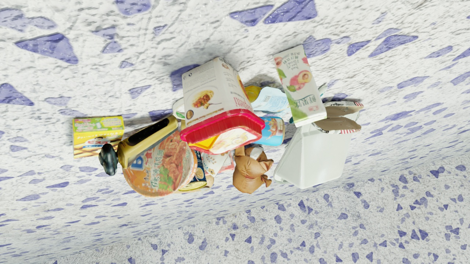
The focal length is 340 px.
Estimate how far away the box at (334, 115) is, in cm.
83.4
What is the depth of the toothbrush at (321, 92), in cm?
78.9
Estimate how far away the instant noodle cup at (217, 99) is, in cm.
54.2
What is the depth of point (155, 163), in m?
0.683
